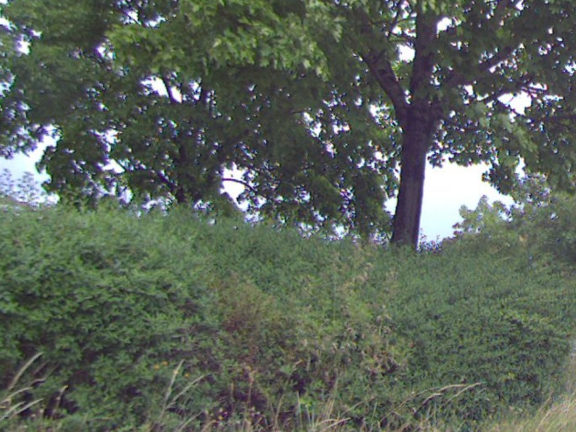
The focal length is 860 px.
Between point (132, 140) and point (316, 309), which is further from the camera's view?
point (132, 140)

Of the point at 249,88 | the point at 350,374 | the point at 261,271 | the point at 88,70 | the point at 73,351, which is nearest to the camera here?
the point at 73,351

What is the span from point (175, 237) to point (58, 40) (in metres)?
9.00

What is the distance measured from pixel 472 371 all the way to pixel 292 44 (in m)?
2.85

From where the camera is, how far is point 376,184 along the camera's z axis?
48.9ft

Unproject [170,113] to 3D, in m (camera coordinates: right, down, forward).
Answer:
(-1.60, -1.40, 13.11)

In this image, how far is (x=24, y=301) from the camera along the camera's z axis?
5.36 metres

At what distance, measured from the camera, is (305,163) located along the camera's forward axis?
1755cm

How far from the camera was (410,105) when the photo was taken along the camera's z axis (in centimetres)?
1015

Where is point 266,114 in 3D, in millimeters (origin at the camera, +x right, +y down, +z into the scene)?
(-240, -1264, 11575)

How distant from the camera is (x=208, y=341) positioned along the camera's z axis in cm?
575

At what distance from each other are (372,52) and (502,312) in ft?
10.4

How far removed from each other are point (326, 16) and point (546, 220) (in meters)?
23.6

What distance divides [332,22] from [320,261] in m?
1.88

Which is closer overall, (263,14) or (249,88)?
(263,14)

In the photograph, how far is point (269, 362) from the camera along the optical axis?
5.85m

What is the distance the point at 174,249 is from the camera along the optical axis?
5.93 metres

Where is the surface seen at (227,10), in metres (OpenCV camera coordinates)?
(-0.45, -1.61, 7.43)

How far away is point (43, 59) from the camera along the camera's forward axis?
1380 cm

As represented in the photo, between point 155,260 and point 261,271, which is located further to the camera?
point 261,271

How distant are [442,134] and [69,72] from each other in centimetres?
579

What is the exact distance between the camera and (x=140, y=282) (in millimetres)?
5523

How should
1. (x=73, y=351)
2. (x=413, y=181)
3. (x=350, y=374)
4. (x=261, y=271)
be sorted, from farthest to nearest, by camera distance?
(x=413, y=181) > (x=261, y=271) > (x=350, y=374) > (x=73, y=351)
